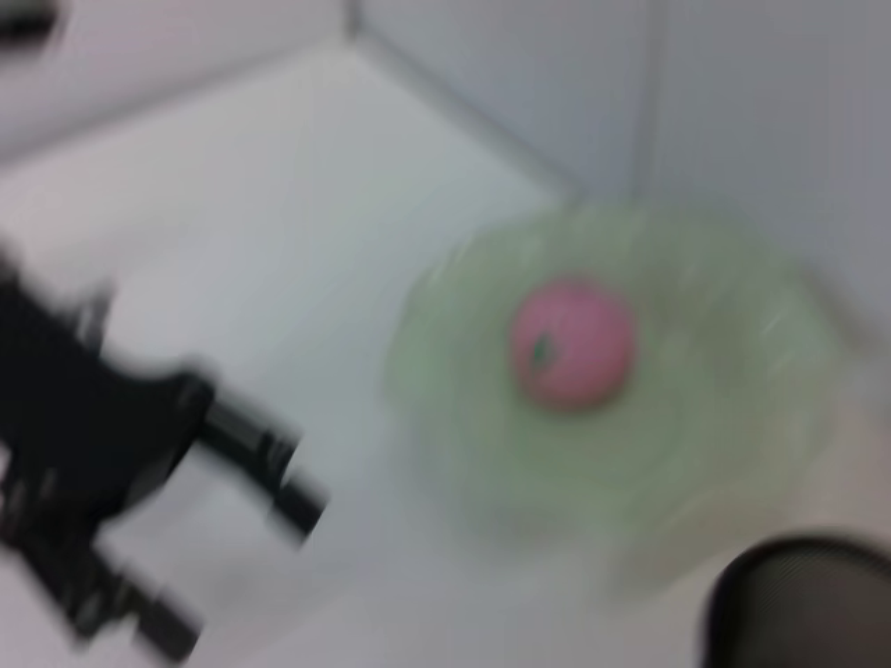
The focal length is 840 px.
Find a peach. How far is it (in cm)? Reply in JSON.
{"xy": [571, 344], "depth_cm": 42.7}
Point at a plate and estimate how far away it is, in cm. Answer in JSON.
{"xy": [723, 362], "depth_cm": 45.0}
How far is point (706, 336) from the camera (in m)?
0.464
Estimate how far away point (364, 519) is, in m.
0.418
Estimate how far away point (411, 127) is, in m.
0.664
